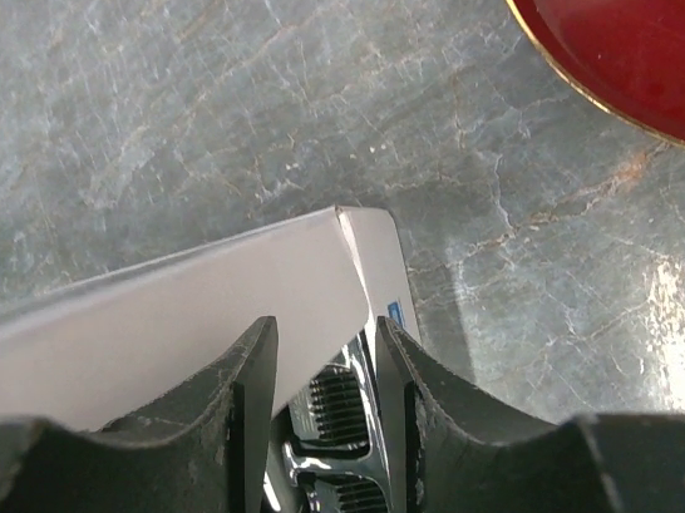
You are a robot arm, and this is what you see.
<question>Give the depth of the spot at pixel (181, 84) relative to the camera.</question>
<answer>35.9 cm.</answer>
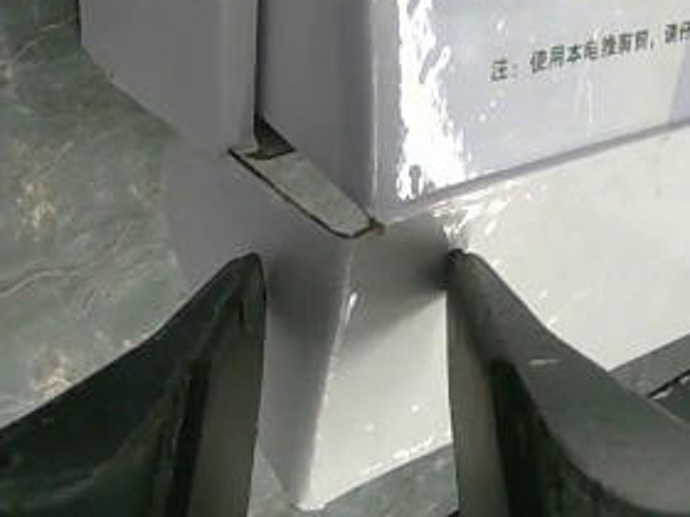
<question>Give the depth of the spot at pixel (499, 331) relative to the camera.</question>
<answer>10.8 cm.</answer>
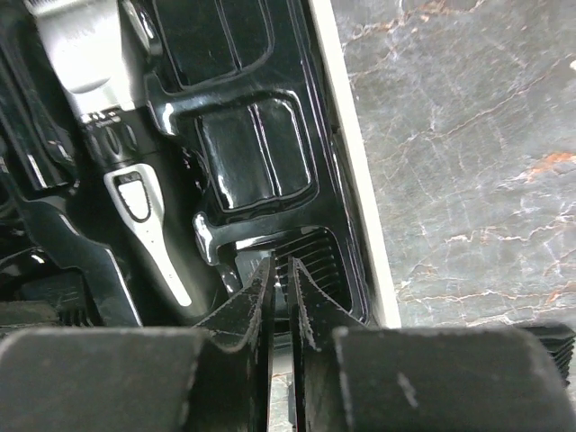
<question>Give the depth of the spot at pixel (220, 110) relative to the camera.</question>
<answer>15.0 cm.</answer>
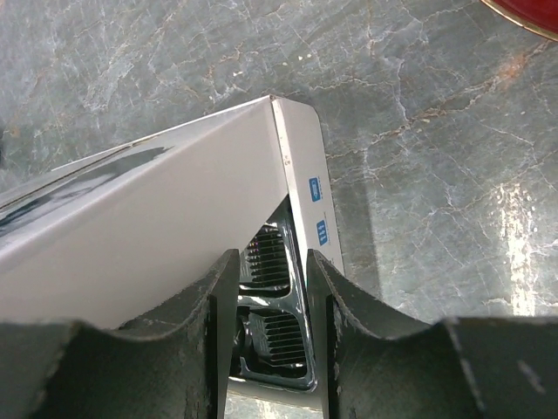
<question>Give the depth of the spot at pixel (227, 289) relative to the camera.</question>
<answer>11.4 cm.</answer>
